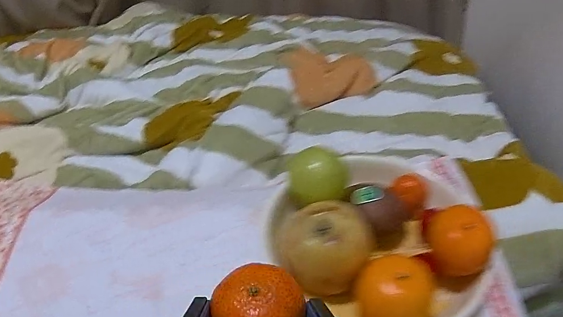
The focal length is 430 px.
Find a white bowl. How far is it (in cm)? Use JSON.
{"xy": [458, 297], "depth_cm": 31.5}
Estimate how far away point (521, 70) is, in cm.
91.5
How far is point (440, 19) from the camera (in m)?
1.272
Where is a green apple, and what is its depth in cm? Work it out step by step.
Position in the image: (316, 171)
Edges: (289, 179), (348, 169)
Size in pixels = √((348 - 289)² + (179 - 169)²) = 60 px
Actual size ≈ 5.1 cm
Distance = focal length · actual size / size in pixels = 430 · 5.1 / 60 = 36.5 cm
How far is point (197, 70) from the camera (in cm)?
96.6
